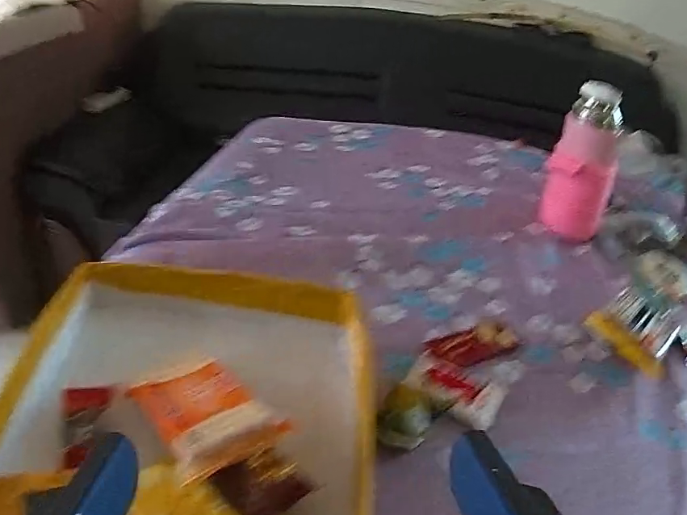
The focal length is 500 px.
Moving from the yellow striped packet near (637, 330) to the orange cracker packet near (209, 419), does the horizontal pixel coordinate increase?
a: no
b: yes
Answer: a
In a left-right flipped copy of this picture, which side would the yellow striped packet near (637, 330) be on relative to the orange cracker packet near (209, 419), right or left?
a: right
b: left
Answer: b
